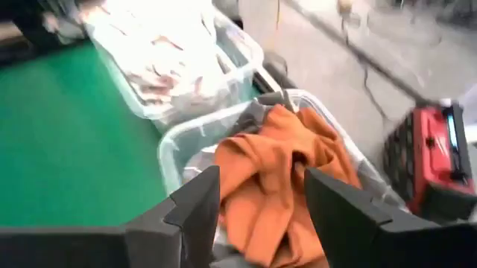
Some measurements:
Robot, is the orange towel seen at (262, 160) under 0.049 m from your finger tips? Yes or no?
No
